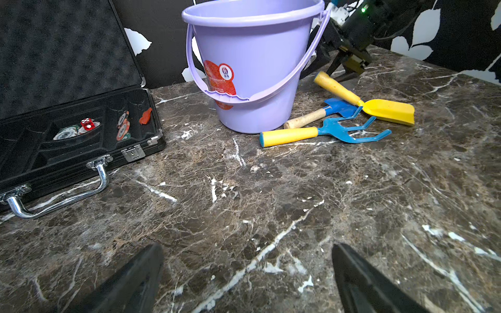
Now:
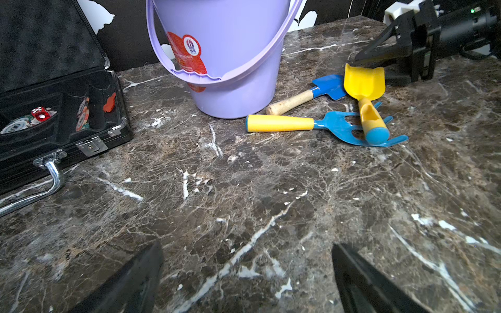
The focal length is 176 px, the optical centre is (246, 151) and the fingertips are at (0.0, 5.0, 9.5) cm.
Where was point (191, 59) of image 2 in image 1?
[223, 83]
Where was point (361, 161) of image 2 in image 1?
[374, 176]
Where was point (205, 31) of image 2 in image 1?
[239, 60]
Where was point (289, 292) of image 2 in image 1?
[310, 288]
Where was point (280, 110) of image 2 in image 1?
[296, 125]
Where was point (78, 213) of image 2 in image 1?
[121, 210]
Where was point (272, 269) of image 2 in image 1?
[294, 267]
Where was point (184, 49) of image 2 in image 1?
[218, 75]
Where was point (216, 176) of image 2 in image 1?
[240, 183]
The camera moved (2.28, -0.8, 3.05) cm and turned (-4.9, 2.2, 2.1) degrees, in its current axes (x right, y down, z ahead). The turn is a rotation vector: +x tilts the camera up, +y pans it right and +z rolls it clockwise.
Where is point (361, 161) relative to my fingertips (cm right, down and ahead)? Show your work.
Match in image 1: (374, 176)
Lens distortion: small
With the camera's turn undone = (374, 176) rotated by (4.9, -2.2, -2.1) degrees = (364, 156)
Disparity in y = 156 - 161 = -5 px, too small to triangulate
Depth ≈ 23.4 cm
Right of the camera ≈ 15.4 cm
Down from the camera ≈ 1.2 cm
From the fingertips = (right, down, depth) - fingertips = (15.4, 1.2, 23.4) - (0.0, 5.0, 9.5) = (15.4, -3.8, 13.9) cm
Is that point where the fingertips would close? no
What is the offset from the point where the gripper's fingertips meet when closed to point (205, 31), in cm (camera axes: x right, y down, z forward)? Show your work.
Match in image 1: (239, 60)
Lens distortion: small
With the camera's turn undone = (239, 60) rotated by (4.9, -2.2, -2.1) degrees = (228, 40)
Disparity in x = 228 - 205 = 23 px
Pixels from centre = 228 - 246 = -18 px
Depth = (focal length · move right - pixels from centre · move ahead) / disparity = (176 · 2.28 - (-18) · 3.05) / 23 = (401.28 - (-54.9)) / 23 = 456.18 / 23 = 19.8 cm
Right of the camera ≈ -4.5 cm
Down from the camera ≈ -12.7 cm
From the fingertips = (right, down, depth) - fingertips = (-4.5, -12.7, 19.8) - (0.0, 5.0, 9.5) = (-4.5, -17.7, 10.3) cm
Is that point where the fingertips would close? no
